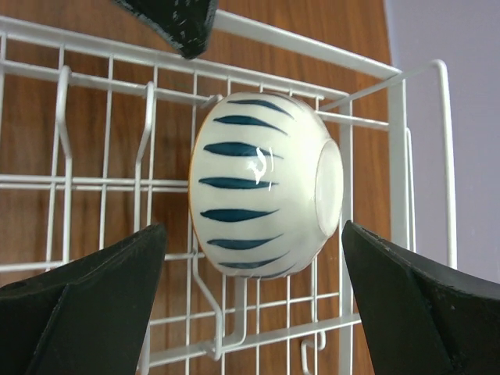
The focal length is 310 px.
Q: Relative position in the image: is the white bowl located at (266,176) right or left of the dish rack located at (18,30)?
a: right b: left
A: a
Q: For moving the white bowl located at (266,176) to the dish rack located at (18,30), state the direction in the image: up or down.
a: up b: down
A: a
